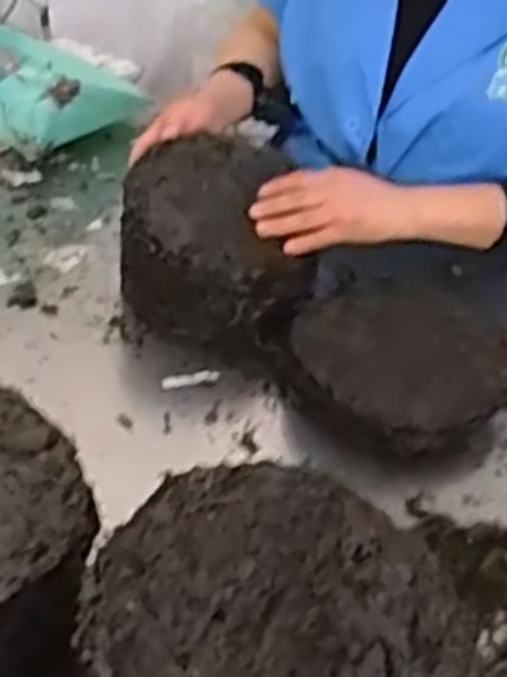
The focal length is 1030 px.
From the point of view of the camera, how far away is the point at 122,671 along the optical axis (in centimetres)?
51.4

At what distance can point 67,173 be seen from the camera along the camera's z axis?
1.242 m

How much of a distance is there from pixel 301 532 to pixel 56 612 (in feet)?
0.486

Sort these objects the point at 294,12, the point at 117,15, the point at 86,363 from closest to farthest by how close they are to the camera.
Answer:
the point at 86,363
the point at 294,12
the point at 117,15

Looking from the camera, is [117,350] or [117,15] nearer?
[117,350]

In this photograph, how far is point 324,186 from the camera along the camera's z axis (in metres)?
1.019

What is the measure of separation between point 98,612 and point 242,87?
0.740 metres

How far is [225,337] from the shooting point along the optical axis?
999 mm

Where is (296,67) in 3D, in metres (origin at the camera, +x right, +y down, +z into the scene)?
(0.050, -0.315, 1.171)

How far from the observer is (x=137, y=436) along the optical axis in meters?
0.919

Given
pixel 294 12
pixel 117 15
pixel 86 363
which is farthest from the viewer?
pixel 117 15

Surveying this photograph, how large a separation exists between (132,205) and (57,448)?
1.232ft

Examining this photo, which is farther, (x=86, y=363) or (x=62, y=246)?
(x=62, y=246)

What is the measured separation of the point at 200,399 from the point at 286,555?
0.387 m

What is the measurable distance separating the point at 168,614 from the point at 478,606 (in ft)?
1.146

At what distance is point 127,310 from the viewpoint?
105.2cm

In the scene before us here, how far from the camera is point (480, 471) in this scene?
920mm

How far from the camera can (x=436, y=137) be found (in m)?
1.062

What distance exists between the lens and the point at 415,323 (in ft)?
3.341

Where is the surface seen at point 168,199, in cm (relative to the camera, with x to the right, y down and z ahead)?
(-8.5, -13.9, 101.0)

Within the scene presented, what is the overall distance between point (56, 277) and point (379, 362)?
36.0cm

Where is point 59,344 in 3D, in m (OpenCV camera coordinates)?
(-0.192, 0.005, 1.012)
